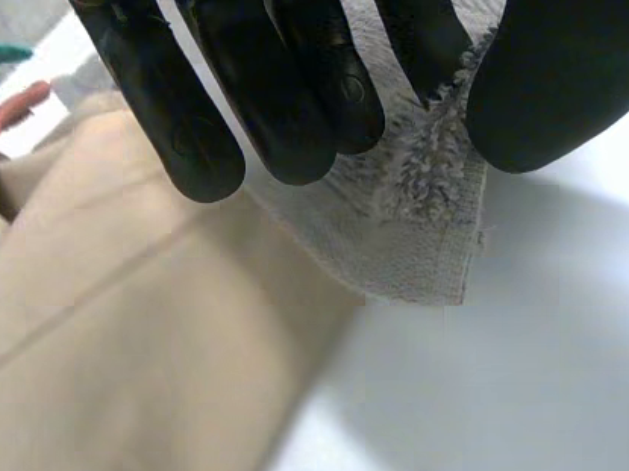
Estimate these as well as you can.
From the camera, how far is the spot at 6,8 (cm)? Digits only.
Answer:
56.9
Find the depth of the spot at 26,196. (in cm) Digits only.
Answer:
21.8
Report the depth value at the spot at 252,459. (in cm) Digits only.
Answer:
14.4
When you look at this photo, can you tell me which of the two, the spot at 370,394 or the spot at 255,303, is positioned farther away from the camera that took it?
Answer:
spot at 255,303
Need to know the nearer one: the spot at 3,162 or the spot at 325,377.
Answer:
spot at 325,377
